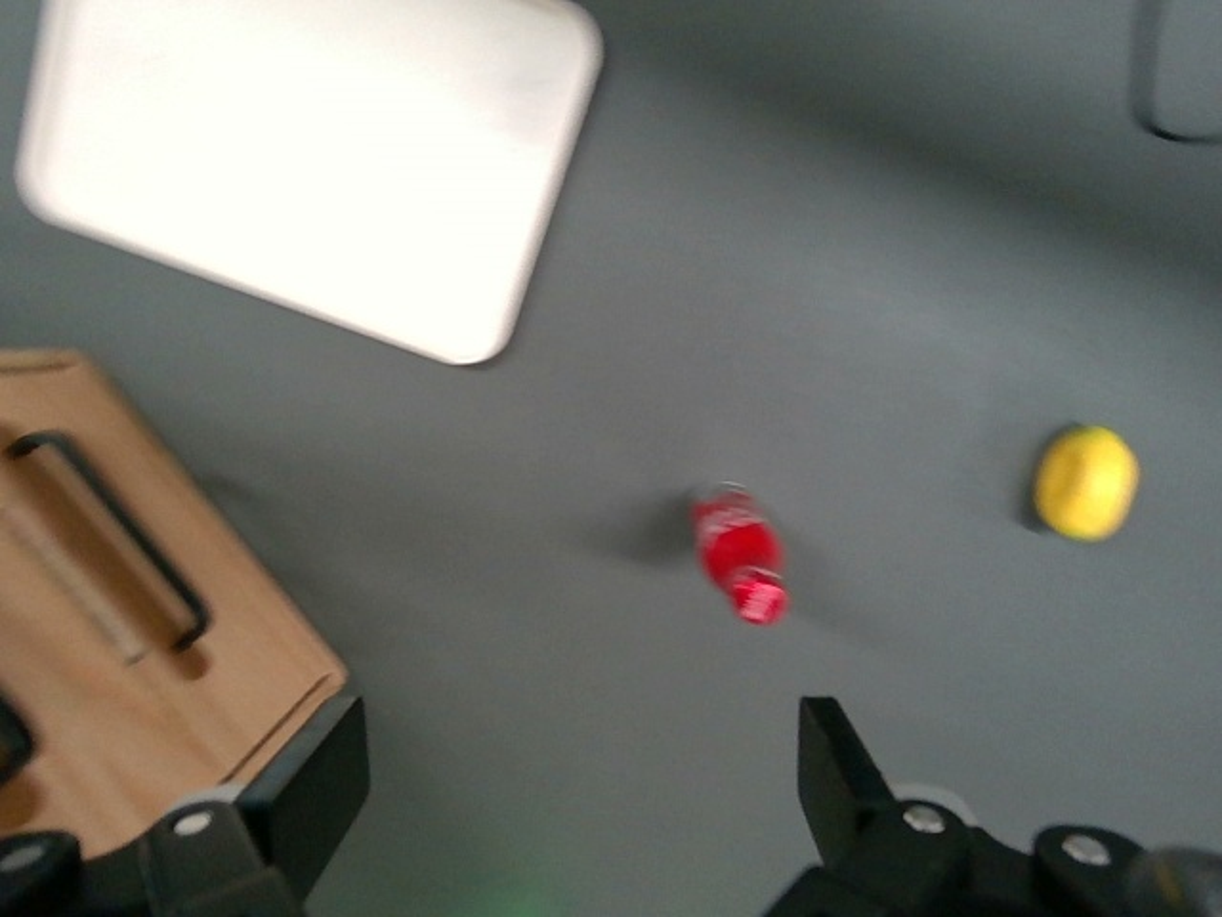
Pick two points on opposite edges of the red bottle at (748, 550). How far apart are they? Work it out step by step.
Real size: about 4.9 cm
Edges: (711, 576), (775, 533)
Size in pixels = sqrt((775 - 711)^2 + (576 - 533)^2) = 77 px
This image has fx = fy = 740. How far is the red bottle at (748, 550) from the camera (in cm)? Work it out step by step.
Distance = focal length * real size / size in pixels = 740 * 4.9 / 77 = 47.1 cm
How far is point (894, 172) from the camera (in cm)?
54.1
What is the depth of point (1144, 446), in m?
0.576
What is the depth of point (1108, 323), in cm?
55.9
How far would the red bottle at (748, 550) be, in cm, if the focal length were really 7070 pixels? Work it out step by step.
Distance = focal length * real size / size in pixels = 7070 * 4.9 / 77 = 449.9 cm
